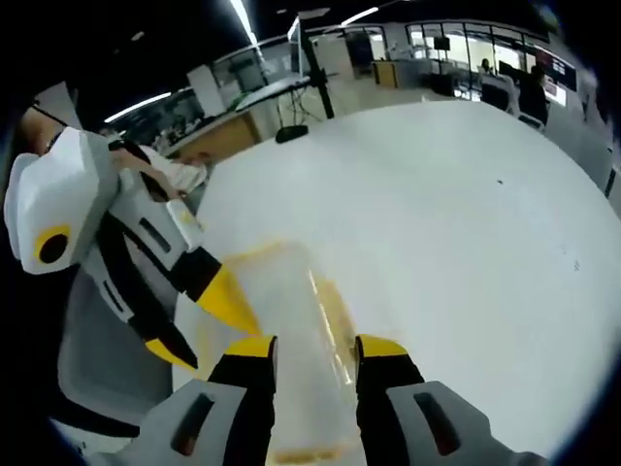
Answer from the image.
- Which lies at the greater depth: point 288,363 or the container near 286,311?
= container near 286,311
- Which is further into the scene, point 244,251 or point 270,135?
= point 270,135
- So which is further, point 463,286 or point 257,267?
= point 257,267
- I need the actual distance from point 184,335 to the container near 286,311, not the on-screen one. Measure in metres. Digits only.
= 0.164
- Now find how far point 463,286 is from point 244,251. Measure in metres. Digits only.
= 0.295
